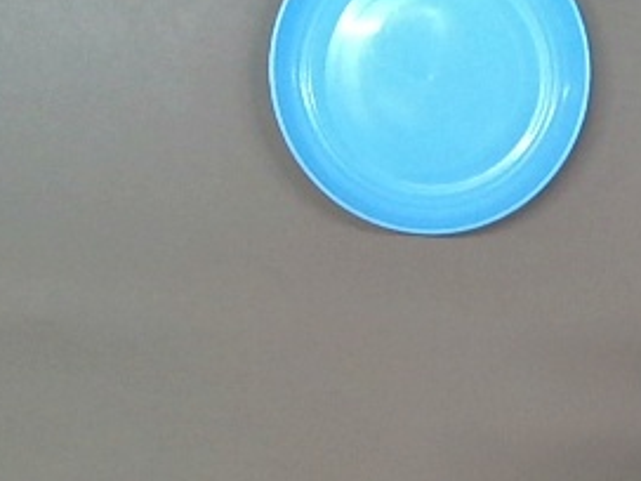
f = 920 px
The depth of pixel 472,126 is 23.1in.
Measured from the camera, pixel 196,324 is 24.8in away.
Seen from the camera, pixel 114,255 lies at a depth of 24.9in.
Pixel 628,385 is at a depth of 23.6in.
The distance of pixel 126,135 from pixel 196,324 is about 5.1in.
The z-distance from the camera to pixel 27,307 is 25.3in.
